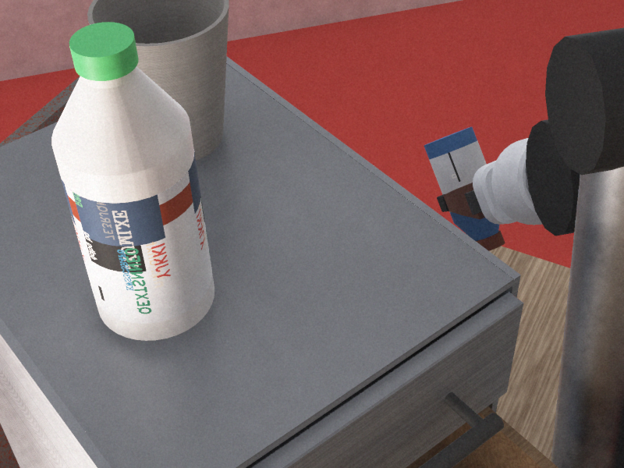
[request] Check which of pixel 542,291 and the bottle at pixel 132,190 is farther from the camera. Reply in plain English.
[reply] I'd go with pixel 542,291.
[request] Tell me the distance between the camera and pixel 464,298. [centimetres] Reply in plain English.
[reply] It's roughly 55.3 centimeters from the lens.
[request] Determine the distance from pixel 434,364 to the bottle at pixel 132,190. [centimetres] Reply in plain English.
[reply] Estimated: 19.4 centimeters.
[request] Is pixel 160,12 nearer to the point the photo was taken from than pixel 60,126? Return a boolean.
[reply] False
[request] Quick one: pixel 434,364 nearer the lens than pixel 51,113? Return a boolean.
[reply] True
